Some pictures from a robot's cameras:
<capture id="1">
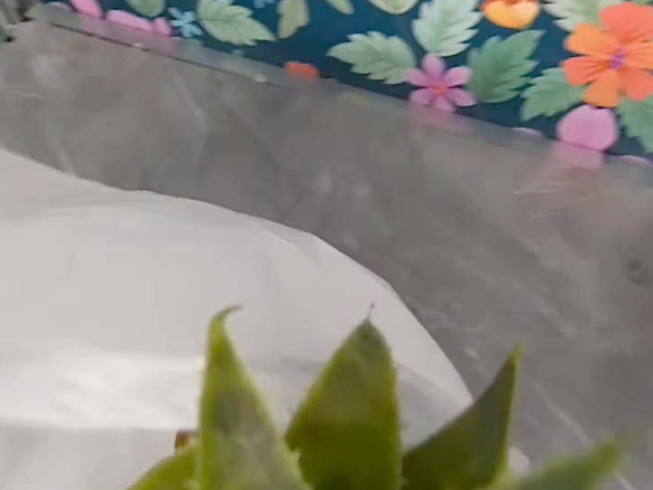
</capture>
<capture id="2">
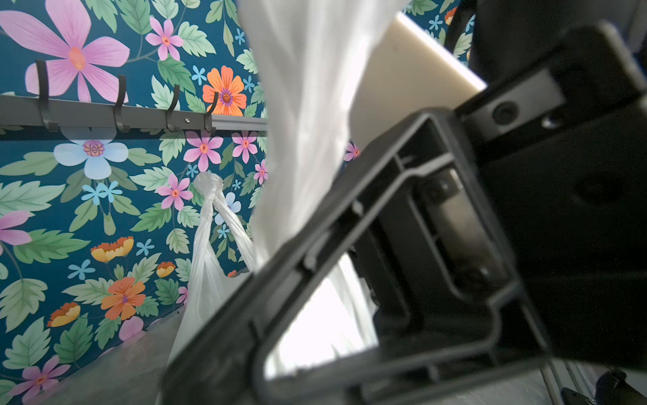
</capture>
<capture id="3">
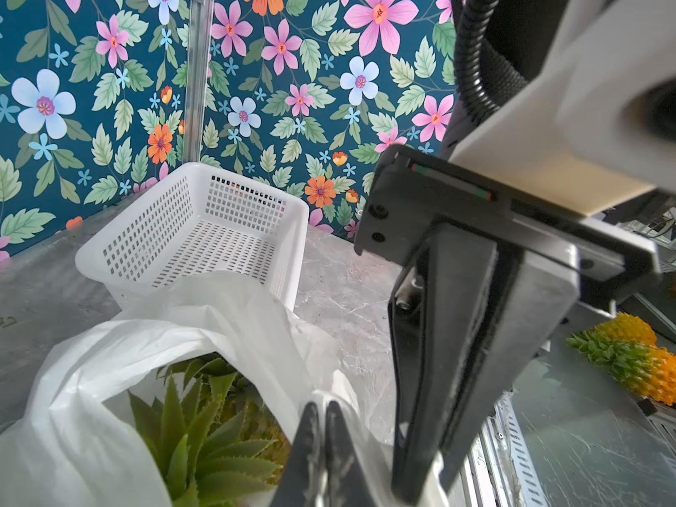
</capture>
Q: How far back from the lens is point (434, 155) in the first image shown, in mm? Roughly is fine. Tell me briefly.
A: Its depth is about 514mm.
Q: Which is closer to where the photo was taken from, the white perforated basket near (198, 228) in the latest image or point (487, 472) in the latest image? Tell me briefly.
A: That's point (487, 472) in the latest image.
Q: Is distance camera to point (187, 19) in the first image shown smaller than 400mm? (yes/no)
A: no
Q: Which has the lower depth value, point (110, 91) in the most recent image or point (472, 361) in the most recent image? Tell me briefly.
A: I'd say point (472, 361) in the most recent image.
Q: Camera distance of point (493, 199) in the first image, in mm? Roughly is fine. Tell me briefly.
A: The depth is 489mm.
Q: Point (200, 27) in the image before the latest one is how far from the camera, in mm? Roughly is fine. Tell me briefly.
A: Roughly 419mm from the viewpoint.
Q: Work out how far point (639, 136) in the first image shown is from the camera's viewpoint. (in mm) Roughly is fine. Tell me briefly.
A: I'd say 482mm.
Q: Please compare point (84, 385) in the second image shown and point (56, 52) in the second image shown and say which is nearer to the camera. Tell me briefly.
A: It's point (56, 52) in the second image shown.
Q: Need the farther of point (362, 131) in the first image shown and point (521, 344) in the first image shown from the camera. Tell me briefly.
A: Looks like point (362, 131) in the first image shown.
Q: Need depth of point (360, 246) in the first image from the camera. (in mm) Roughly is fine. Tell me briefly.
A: Roughly 474mm from the viewpoint.
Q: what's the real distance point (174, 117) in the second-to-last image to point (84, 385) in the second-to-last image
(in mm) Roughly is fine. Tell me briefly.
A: Straight line: 440mm.
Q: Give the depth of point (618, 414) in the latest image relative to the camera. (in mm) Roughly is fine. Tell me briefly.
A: Close to 640mm.
